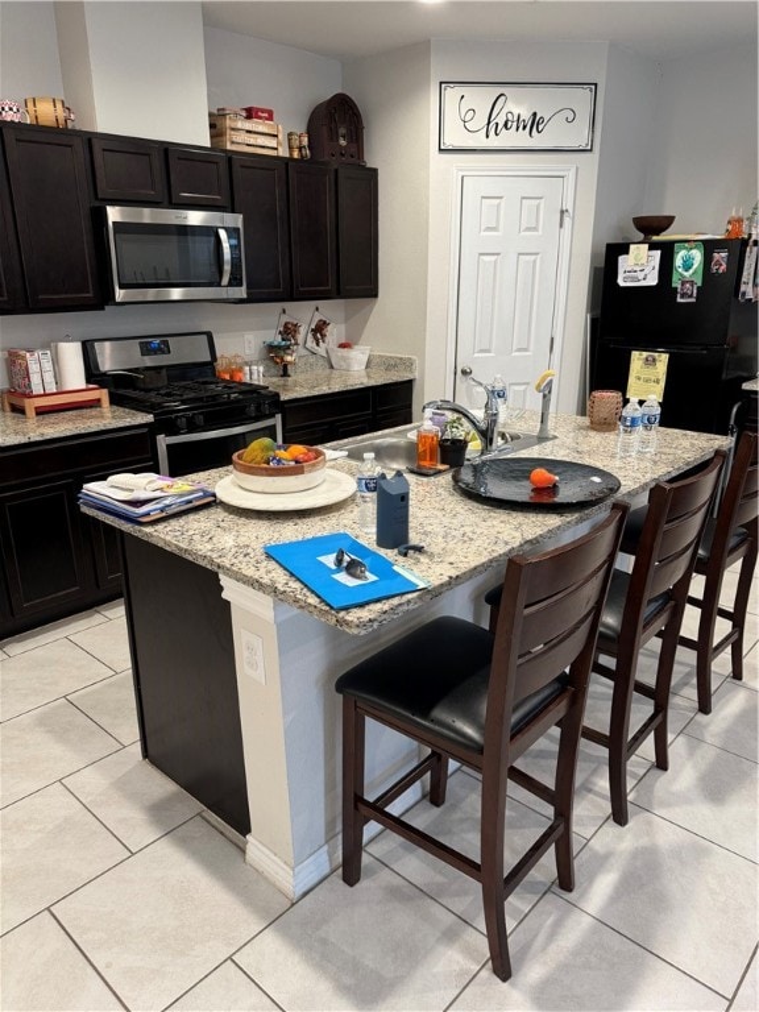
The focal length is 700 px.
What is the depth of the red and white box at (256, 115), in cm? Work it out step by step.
Edges: (244, 112), (274, 115)
Physical size ≈ 17.0 cm
Size in pixels = √((274 − 244)² + (115 − 112)²) = 30 px
Distance from the camera = focal length × physical size ÷ size in pixels = 700 × 17.0 ÷ 30 = 396.7 cm
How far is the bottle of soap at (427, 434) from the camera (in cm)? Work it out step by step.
Edges: (428, 407), (427, 469)
Physical size ≈ 20.9 cm
Size in pixels = √((428 − 427)² + (469 − 407)²) = 62 px
Distance from the camera = focal length × physical size ÷ size in pixels = 700 × 20.9 ÷ 62 = 236.0 cm
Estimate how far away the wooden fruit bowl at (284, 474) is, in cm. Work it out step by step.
Edges: (232, 472), (326, 467)
Physical size ≈ 26.3 cm
Size in pixels = √((326 − 232)² + (472 − 467)²) = 94 px
Distance from the camera = focal length × physical size ÷ size in pixels = 700 × 26.3 ÷ 94 = 195.9 cm
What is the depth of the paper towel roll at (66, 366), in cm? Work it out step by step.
Edges: (65, 340), (72, 390)
Physical size ≈ 24.5 cm
Size in pixels = √((72 − 65)² + (390 − 340)²) = 50 px
Distance from the camera = focal length × physical size ÷ size in pixels = 700 × 24.5 ÷ 50 = 343.0 cm
